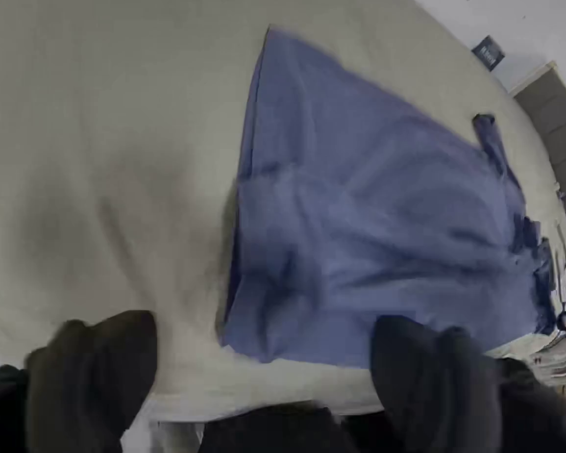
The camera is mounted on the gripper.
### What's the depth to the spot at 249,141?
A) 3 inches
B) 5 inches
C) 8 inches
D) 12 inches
C)

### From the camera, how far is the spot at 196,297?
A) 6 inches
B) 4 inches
A)

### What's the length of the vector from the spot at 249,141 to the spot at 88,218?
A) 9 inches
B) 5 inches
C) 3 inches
B)

